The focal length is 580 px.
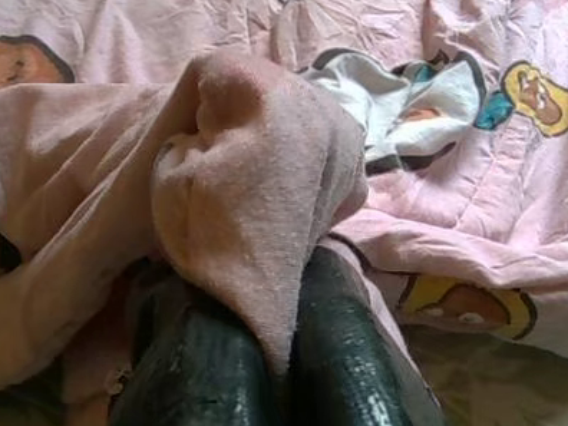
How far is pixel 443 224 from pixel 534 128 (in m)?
0.145

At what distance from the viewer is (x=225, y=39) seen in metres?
0.517

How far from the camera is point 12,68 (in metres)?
0.466

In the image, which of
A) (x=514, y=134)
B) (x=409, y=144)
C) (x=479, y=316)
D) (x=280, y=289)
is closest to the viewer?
(x=280, y=289)

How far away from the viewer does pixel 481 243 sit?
34.6 centimetres

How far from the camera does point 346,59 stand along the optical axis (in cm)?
49.3

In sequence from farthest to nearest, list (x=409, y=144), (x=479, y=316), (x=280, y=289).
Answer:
1. (x=409, y=144)
2. (x=479, y=316)
3. (x=280, y=289)

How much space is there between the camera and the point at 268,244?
0.065 m

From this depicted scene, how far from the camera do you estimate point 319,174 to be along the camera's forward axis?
0.073 metres

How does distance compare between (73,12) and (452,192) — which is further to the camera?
(73,12)

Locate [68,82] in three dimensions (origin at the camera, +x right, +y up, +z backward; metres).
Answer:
(-0.178, 0.107, -0.462)

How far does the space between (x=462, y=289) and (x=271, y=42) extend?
0.291 m

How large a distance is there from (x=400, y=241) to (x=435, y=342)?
3.92 inches

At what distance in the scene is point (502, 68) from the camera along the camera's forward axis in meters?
0.516

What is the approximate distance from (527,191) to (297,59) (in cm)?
21.1

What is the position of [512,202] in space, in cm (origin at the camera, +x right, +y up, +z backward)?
(16.0, 0.7, -42.2)

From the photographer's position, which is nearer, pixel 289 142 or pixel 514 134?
pixel 289 142

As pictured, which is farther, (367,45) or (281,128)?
(367,45)

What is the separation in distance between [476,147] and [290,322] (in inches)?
16.44

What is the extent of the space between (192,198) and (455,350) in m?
0.351

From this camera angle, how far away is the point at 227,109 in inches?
2.99

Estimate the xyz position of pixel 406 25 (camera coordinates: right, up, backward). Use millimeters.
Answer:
(108, 169, -537)

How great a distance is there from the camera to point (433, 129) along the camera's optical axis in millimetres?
416
